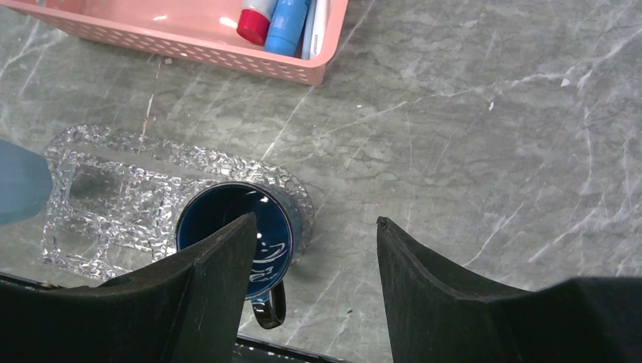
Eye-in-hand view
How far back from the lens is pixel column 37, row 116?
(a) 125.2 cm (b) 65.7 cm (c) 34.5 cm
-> (c)
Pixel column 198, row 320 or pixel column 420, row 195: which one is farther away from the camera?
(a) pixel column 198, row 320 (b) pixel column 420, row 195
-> (b)
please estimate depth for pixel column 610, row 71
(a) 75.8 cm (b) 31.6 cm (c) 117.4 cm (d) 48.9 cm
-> (b)
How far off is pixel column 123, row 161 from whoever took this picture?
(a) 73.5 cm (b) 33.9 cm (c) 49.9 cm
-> (b)
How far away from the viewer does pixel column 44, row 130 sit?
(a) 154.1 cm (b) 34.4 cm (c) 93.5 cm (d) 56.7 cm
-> (b)
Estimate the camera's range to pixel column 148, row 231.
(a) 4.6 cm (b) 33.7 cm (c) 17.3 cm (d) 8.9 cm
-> (b)
